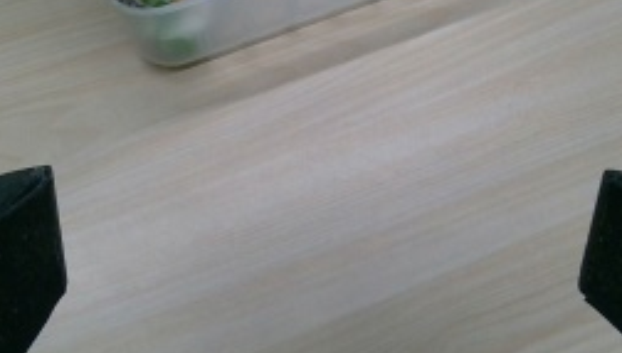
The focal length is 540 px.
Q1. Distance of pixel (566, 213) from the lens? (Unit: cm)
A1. That's 24.5 centimeters.

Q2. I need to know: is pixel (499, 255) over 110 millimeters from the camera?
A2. yes

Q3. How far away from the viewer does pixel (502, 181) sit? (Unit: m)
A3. Its depth is about 0.252 meters.

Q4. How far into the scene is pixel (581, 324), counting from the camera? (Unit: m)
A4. I'd say 0.221 meters.

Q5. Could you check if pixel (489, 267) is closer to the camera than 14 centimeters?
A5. no

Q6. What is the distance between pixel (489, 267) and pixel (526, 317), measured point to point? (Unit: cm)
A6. That's roughly 2.4 centimeters.

